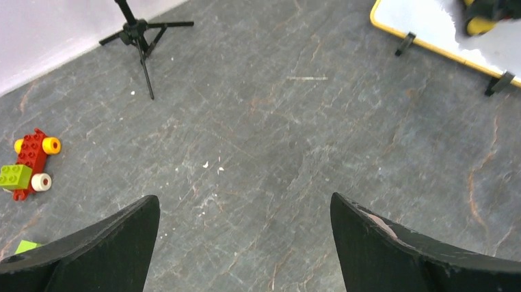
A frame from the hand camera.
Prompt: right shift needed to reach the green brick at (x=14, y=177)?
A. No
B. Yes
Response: A

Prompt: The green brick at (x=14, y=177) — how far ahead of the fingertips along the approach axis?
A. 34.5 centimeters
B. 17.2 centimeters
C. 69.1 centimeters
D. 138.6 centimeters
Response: B

